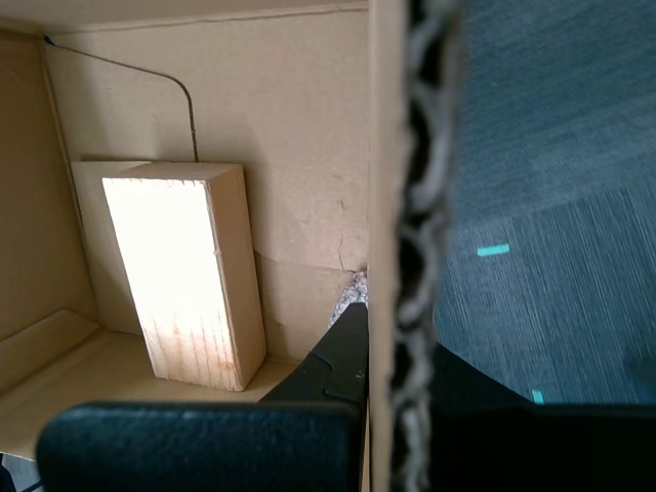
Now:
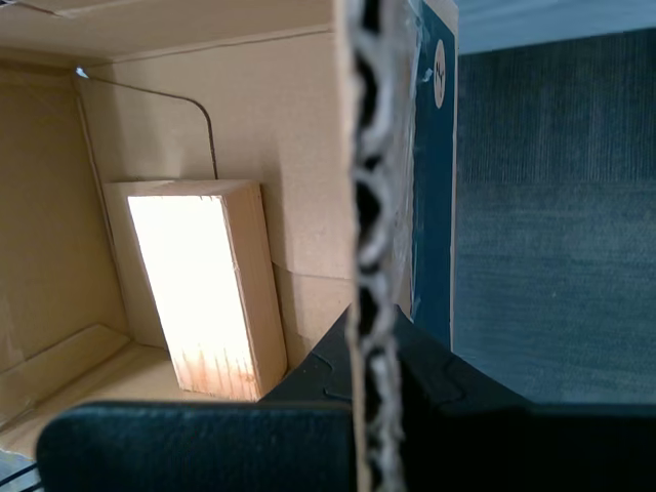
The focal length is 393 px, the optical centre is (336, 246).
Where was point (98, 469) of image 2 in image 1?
on the gripper
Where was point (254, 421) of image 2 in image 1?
on the gripper
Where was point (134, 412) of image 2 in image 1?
on the gripper
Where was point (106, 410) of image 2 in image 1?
on the gripper
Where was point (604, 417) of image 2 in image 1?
on the gripper
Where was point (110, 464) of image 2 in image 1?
on the gripper
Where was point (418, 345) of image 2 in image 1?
on the gripper
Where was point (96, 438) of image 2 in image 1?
on the gripper
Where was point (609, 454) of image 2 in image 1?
on the gripper
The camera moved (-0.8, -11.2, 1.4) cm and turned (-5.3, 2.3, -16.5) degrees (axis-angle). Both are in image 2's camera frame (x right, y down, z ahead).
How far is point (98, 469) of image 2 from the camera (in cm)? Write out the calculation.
Match in image 1: it moves with the camera, so can't triangulate
Estimated depth ≈ 3.4 cm
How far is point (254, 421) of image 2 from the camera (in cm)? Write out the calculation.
Match in image 1: it moves with the camera, so can't triangulate
Estimated depth ≈ 3.2 cm
